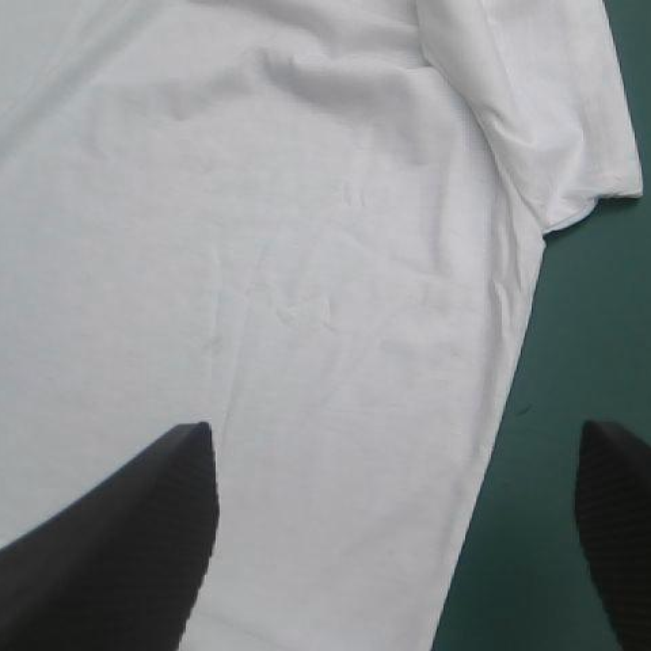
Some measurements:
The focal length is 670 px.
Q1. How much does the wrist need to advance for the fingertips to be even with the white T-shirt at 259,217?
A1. Around 28.7 centimetres forward.

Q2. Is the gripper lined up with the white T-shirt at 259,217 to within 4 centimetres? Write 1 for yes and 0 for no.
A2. 0

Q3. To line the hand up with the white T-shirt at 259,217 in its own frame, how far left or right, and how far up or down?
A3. It's 7.6 centimetres left and 2.5 centimetres down in the gripper's frame.

